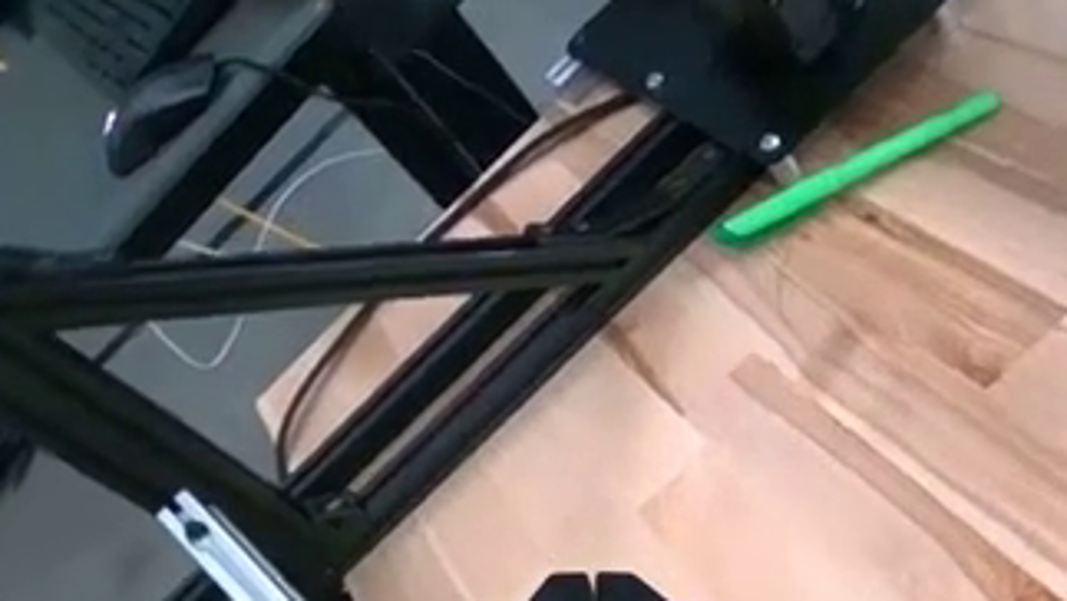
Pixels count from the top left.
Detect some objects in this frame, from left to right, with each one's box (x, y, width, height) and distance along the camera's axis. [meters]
1. black computer mouse: [102, 56, 119, 122]; 0.850 m
2. green marker: [714, 92, 287, 156]; 0.514 m

